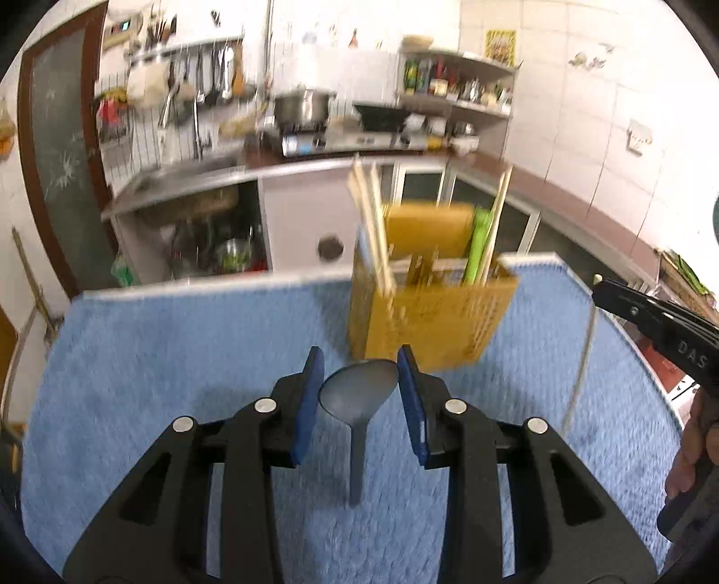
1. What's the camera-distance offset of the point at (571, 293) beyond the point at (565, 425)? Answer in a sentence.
The additional distance from the camera to the point at (571, 293), beyond the point at (565, 425), is 21.1 centimetres.
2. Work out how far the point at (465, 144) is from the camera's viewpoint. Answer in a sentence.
The point at (465, 144) is at a depth of 147.4 centimetres.
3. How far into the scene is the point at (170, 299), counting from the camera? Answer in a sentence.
The distance from the camera to the point at (170, 299) is 35.6 centimetres.
